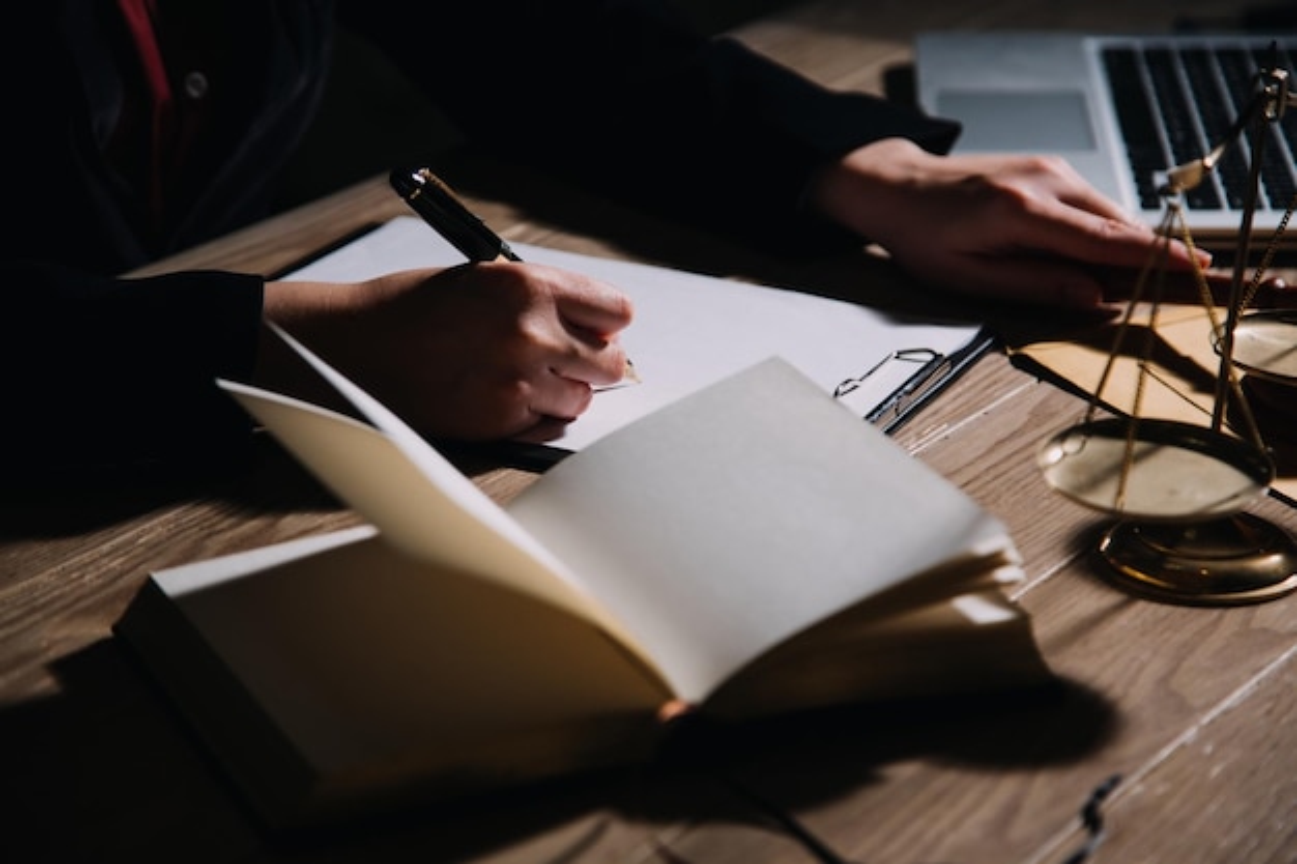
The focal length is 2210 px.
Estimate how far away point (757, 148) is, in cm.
98.2
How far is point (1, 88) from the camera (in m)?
0.96
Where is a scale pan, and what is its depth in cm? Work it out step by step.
Pixel: (1155, 469)
Opposite edges: (1036, 461), (1273, 479)
Apparent size = sqrt((1273 - 1036)**2 + (479 - 461)**2) = 238 px
Actual size ~ 7.5 cm
Depth = focal length * actual size / apparent size = 2210 * 7.5 / 238 = 69.6 cm
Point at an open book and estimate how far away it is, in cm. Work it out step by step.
Pixel: (581, 595)
Opposite edges: (141, 653), (1003, 537)
Apparent size = sqrt((1003 - 141)**2 + (653 - 537)**2) = 870 px
Actual size ~ 26.1 cm
Depth = focal length * actual size / apparent size = 2210 * 26.1 / 870 = 66.3 cm
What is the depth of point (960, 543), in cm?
65.5
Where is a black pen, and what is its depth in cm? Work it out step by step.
Pixel: (458, 224)
Opposite edges: (396, 168), (639, 380)
Apparent size = sqrt((639 - 396)**2 + (380 - 168)**2) = 322 px
Actual size ~ 12.0 cm
Depth = focal length * actual size / apparent size = 2210 * 12.0 / 322 = 82.4 cm
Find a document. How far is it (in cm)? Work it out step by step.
Pixel: (707, 334)
Opposite edges: (297, 272), (956, 371)
Apparent size = sqrt((956 - 297)**2 + (371 - 272)**2) = 666 px
Actual size ~ 25.7 cm
Depth = focal length * actual size / apparent size = 2210 * 25.7 / 666 = 85.3 cm
